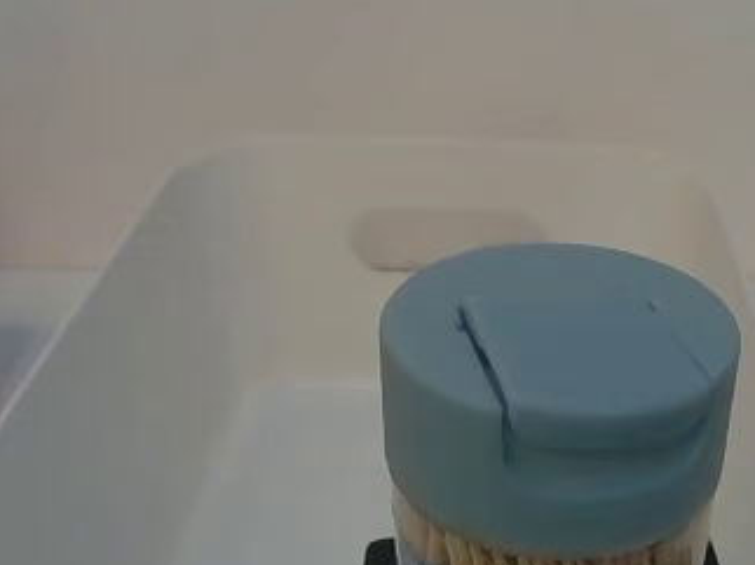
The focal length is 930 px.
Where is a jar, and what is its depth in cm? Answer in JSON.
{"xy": [554, 373], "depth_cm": 10.2}
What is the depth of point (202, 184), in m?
0.335
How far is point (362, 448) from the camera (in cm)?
36.8
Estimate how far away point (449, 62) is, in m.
0.412
